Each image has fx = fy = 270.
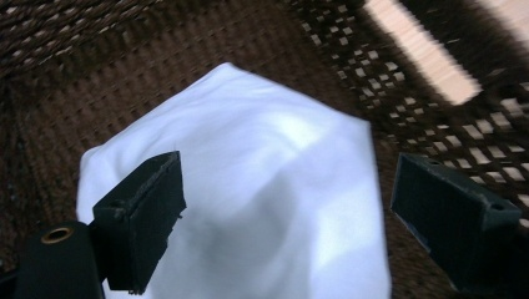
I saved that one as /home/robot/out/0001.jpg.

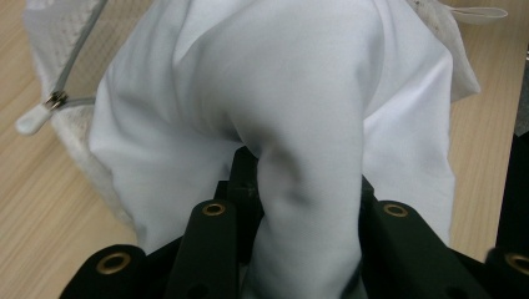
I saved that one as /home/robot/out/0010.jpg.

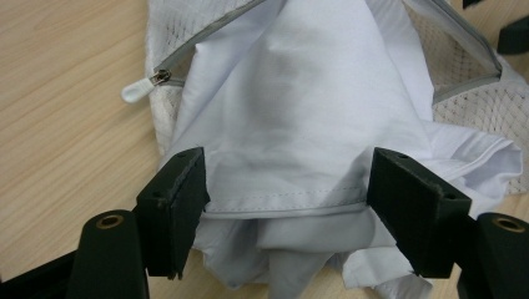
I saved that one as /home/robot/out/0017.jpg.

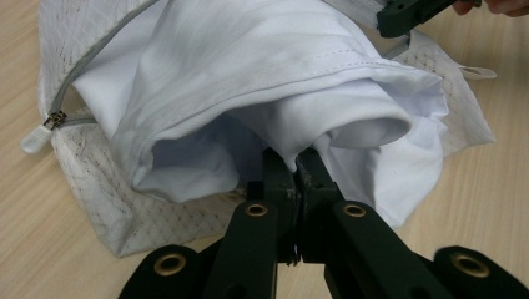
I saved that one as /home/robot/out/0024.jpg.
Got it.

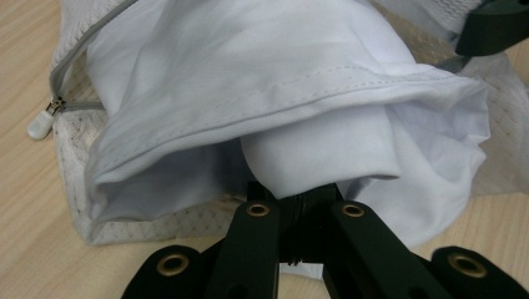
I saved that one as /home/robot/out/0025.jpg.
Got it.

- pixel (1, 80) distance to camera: 18cm.
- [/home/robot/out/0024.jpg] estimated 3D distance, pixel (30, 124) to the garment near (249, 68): 18cm.
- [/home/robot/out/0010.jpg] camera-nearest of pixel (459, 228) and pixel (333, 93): Pixel (333, 93).
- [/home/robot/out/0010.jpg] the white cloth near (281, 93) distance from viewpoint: 7cm.
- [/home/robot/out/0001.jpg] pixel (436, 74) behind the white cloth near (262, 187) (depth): 5cm.
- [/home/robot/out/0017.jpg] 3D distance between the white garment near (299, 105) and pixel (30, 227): 16cm.
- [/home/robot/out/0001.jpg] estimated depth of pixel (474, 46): 12cm.
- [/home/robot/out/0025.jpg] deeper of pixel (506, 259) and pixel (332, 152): Pixel (506, 259).
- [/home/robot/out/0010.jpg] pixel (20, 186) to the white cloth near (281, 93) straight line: 21cm.
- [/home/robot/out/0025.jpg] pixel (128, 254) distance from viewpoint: 14cm.
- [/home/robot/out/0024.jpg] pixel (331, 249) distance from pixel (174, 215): 10cm.
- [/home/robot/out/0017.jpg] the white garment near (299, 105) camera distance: 10cm.
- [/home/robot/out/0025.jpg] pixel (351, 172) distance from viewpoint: 7cm.
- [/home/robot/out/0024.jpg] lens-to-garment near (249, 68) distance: 8cm.
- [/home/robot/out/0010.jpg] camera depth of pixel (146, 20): 10cm.
